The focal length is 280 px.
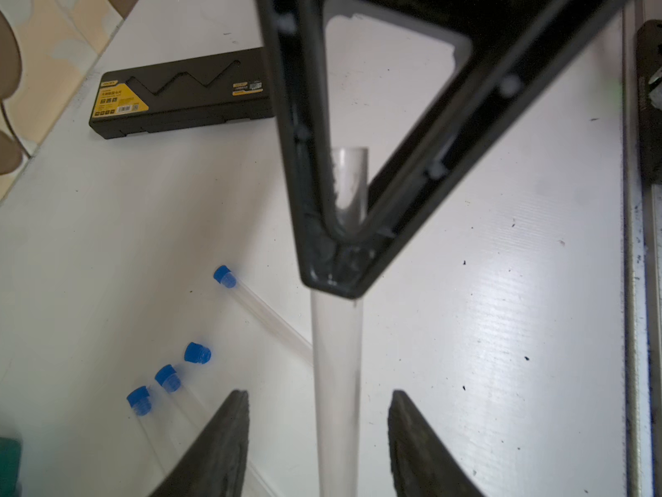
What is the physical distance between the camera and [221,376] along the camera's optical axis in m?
0.255

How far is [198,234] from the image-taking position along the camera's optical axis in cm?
30.5

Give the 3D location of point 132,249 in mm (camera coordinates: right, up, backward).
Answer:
(-227, -1, -306)

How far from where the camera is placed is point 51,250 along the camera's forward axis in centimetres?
31.6

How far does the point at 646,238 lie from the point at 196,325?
428 millimetres

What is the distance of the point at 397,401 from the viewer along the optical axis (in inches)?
3.42

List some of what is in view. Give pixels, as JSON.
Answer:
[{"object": "test tube", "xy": [336, 353]}]

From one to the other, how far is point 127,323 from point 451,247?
0.337m

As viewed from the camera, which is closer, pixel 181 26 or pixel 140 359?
pixel 140 359

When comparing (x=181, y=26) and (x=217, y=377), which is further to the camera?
(x=181, y=26)

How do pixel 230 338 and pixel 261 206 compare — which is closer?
pixel 230 338

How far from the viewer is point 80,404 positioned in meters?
0.257

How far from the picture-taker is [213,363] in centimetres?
25.9

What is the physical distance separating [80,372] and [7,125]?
34.9 cm

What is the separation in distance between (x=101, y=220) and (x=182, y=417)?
238mm

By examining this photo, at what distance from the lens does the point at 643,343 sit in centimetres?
23.8

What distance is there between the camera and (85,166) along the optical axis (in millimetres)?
352

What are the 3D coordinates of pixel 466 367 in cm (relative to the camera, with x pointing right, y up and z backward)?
(11.5, -9.5, -24.2)
